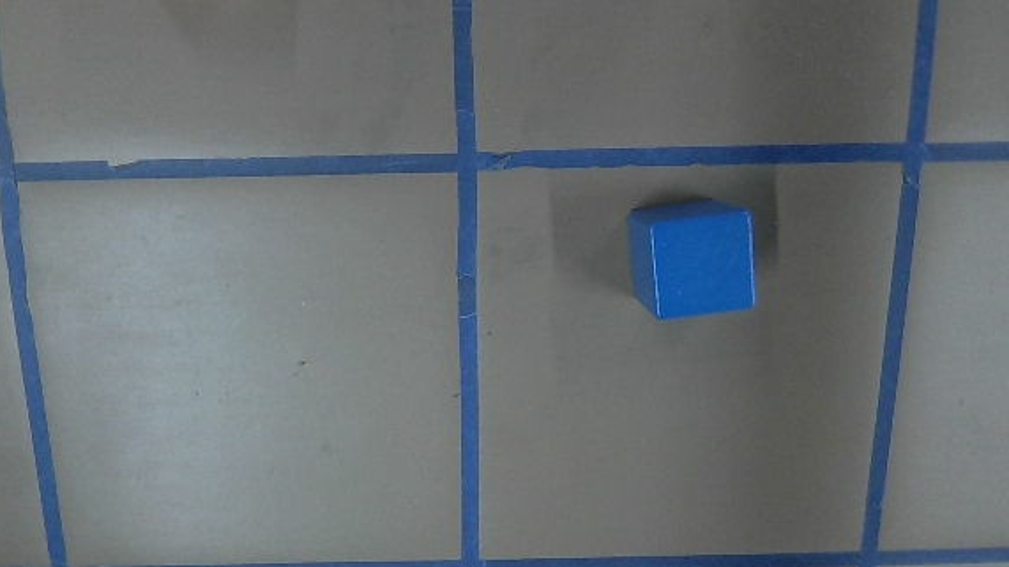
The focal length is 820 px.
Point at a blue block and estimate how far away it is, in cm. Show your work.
Pixel: (693, 248)
Edges: (687, 201), (699, 314)
Span in pixels = √((699 - 687)² + (314 - 201)²) = 114 px
Physical span ≈ 6.0 cm
Distance from the camera = focal length × physical span / span in pixels = 820 × 6.0 / 114 = 43.2 cm
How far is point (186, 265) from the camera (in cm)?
44.9
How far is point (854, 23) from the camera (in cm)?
41.9
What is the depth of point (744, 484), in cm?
48.2
